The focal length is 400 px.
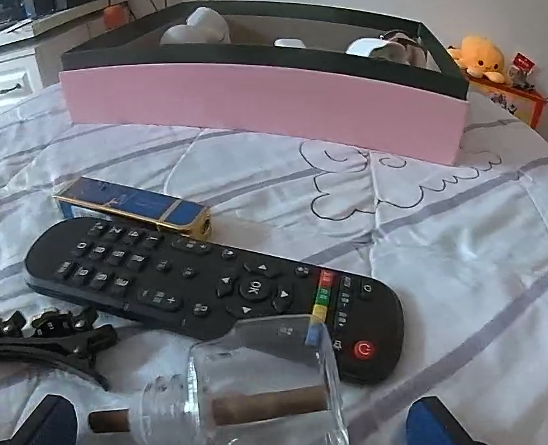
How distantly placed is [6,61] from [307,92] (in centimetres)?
103.2

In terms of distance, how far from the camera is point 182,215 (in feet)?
0.533

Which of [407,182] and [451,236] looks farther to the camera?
[407,182]

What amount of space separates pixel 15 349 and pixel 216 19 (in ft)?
1.120

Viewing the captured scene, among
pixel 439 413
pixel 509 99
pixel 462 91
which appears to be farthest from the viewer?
pixel 509 99

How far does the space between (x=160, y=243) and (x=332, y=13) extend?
1.193 feet

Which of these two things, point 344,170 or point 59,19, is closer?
point 344,170

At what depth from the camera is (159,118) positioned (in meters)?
0.263

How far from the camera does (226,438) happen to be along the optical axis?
0.300 feet

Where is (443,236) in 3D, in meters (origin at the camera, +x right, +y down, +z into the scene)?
(0.080, 0.004, 0.175)

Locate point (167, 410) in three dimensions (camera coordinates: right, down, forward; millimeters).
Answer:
(-27, 48, 90)

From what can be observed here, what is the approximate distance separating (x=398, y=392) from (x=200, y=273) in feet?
0.259

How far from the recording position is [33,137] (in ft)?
0.839

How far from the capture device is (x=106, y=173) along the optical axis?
0.209m

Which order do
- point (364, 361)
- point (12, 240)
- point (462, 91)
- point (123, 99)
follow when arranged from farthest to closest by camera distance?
point (123, 99) > point (462, 91) > point (12, 240) > point (364, 361)

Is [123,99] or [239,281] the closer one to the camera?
[239,281]

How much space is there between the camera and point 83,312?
4.95 inches

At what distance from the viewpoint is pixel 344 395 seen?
112 mm

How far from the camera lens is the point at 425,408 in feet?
0.309

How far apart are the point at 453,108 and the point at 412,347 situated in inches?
6.08

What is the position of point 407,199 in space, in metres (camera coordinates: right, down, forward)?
(0.069, -0.014, 0.198)

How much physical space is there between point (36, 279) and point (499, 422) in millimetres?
175

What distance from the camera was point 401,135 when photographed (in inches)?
9.18
